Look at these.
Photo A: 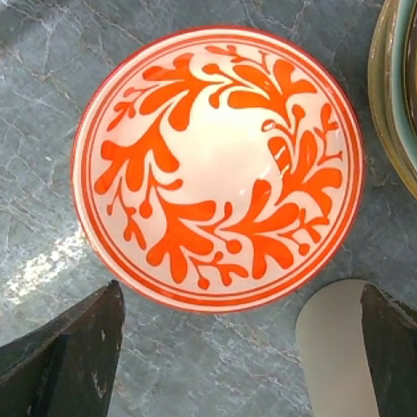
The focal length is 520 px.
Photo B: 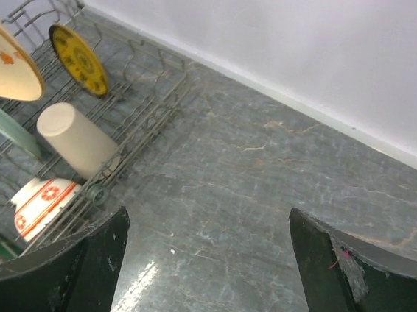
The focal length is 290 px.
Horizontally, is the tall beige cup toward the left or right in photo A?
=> Right.
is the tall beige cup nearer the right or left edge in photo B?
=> Left.
